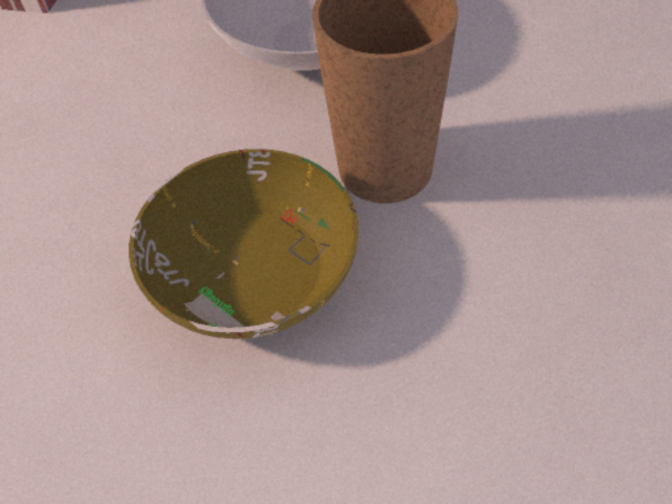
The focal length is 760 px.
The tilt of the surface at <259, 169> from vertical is 26°.
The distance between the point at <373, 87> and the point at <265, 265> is 106mm.
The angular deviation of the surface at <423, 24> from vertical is 3°.
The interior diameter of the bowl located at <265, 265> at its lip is 105mm.
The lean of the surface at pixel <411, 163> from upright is 4°.
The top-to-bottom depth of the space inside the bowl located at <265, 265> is 28mm.
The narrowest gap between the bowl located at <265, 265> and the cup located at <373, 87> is 15mm.
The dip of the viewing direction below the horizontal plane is 54°.
